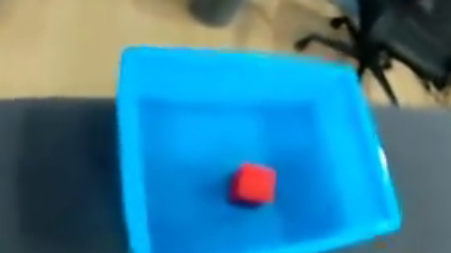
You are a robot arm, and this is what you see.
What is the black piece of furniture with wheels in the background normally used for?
sitting on
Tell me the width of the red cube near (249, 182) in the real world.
Roughly 3.7 centimeters
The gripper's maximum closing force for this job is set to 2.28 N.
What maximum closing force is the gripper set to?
2.28 N
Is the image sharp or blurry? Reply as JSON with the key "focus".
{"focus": "blurry"}
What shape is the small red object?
a cube
